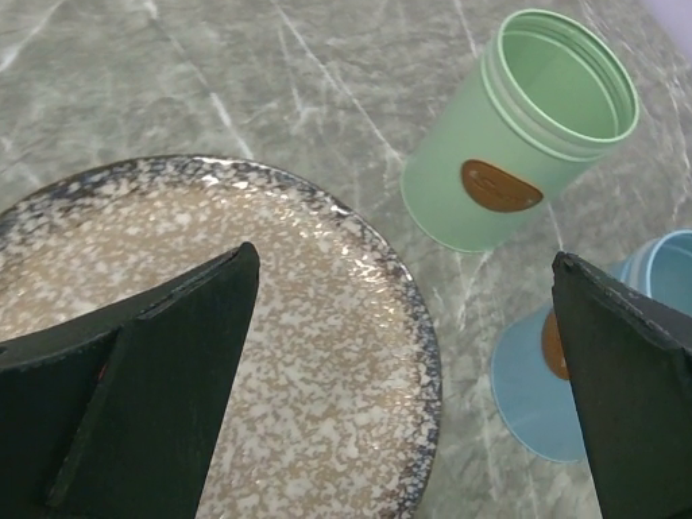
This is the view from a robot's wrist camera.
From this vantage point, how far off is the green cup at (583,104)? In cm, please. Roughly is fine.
approximately 38 centimetres
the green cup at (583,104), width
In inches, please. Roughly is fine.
approximately 4 inches
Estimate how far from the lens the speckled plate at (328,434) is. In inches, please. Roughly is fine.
approximately 12 inches
